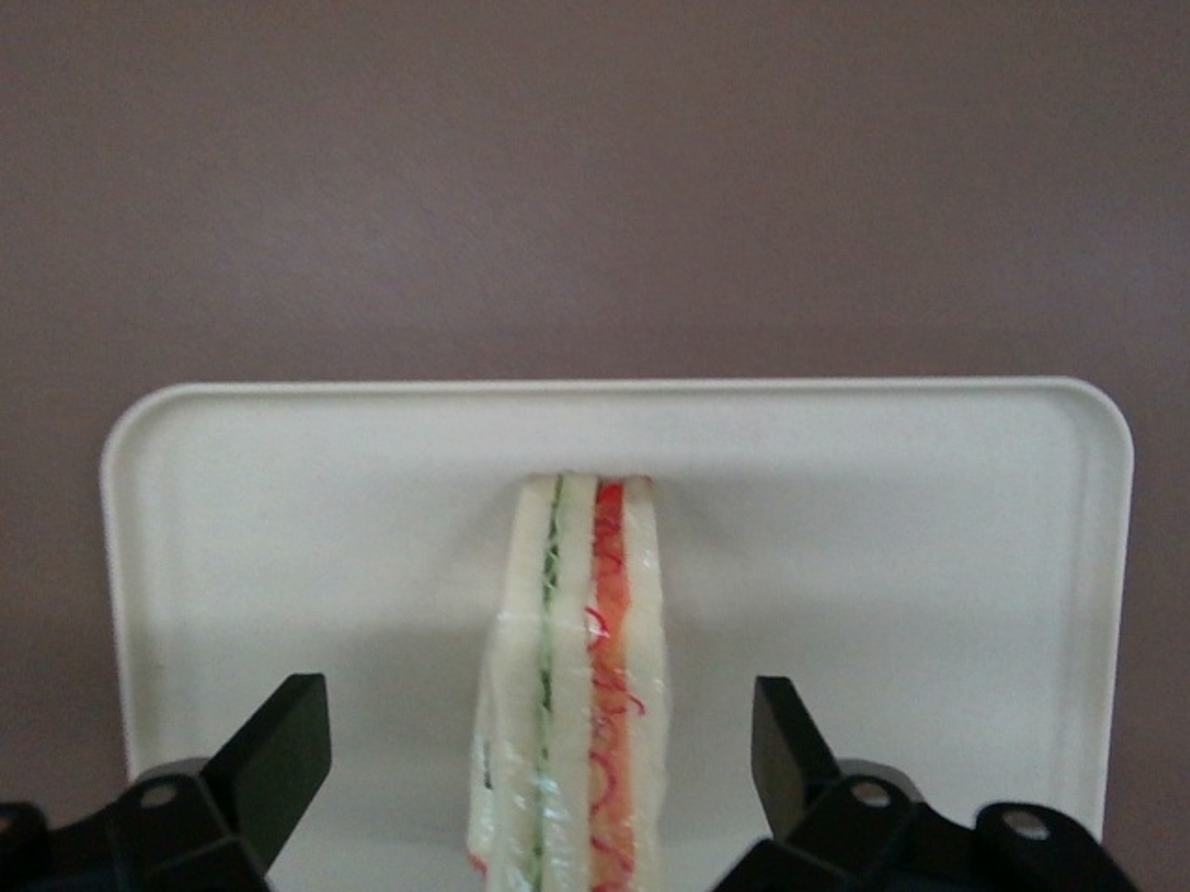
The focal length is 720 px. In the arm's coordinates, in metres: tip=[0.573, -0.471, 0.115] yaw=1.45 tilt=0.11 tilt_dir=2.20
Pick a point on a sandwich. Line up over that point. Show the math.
Sandwich: pixel (573, 690)
Spot straight below the gripper: (544, 624)
Gap right in the picture: about 0.008 m
Gap up in the picture: about -0.017 m
Picture right, in the arm's axes = (cos(yaw), sin(yaw)) = (cos(1.45), sin(1.45)) = (0.121, 0.993)
Picture up, in the arm's axes = (-sin(yaw), cos(yaw)) = (-0.993, 0.121)
Move = gap right * picture right + gap up * picture up = 0.008 * (0.121, 0.993) + (-0.017) * (-0.993, 0.121) = (0.018, 0.006) m
New position = tip + move = (0.573, -0.471) + (0.018, 0.006) = (0.591, -0.465) m
Distance to move = sqrt(0.018^2 + 0.006^2) = 0.019 m
Lined up before moving (within 0.02 m)? 0.019 < 0.02, so yes
